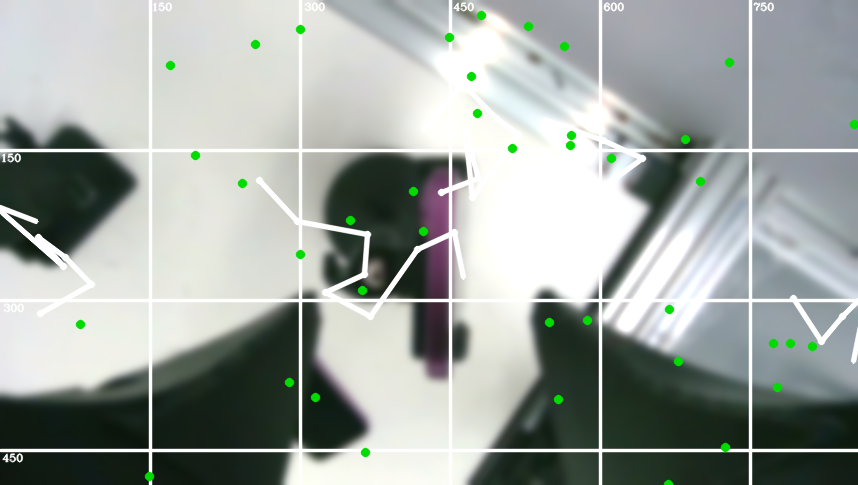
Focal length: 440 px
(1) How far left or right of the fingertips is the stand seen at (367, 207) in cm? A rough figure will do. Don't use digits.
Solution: Left: five centimetres.
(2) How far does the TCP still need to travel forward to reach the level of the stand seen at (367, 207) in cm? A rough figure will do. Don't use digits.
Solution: Nineteen centimetres.
